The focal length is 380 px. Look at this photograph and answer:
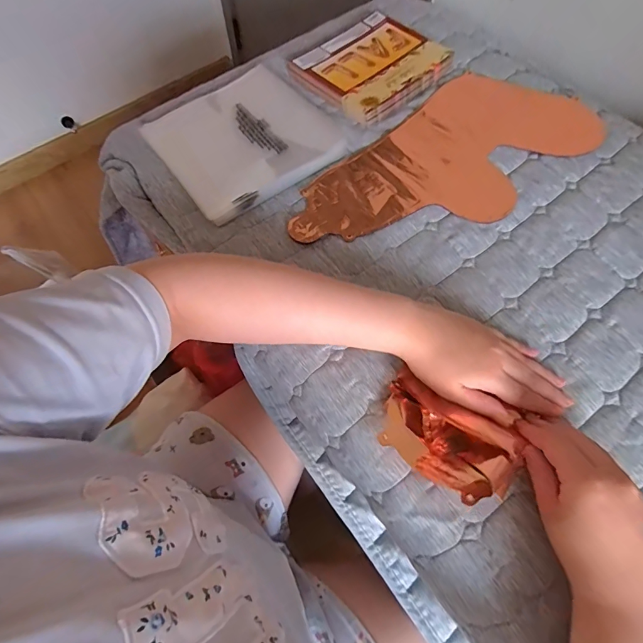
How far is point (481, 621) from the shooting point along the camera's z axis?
33.0 centimetres

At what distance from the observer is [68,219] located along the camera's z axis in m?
1.416

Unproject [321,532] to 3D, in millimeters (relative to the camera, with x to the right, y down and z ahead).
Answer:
(-1, 445, 811)

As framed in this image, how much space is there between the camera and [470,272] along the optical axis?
17.58 inches

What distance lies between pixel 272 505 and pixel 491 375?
369 millimetres

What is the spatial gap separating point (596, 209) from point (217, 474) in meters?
0.600

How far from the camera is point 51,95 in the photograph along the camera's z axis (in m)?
1.249

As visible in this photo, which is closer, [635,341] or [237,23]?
[635,341]

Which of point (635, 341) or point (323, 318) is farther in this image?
point (635, 341)

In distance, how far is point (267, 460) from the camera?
0.592 m

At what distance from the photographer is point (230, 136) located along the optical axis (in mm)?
527

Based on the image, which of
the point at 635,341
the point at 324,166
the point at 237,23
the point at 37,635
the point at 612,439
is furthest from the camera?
the point at 237,23

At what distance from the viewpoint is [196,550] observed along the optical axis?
28.1 centimetres

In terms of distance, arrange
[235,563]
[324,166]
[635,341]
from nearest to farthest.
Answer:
1. [235,563]
2. [635,341]
3. [324,166]

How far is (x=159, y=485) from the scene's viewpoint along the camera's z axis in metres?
0.302

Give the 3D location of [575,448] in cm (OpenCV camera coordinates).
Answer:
(20.4, 10.2, 31.2)

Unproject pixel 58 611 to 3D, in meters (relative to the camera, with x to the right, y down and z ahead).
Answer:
(-0.130, 0.144, 0.188)

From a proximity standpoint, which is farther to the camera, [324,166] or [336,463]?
[324,166]

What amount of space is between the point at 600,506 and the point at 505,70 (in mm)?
614

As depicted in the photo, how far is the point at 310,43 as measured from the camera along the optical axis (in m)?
0.617

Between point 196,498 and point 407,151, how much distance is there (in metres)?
0.494

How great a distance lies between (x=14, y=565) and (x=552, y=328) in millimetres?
474

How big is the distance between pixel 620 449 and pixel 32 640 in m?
0.450
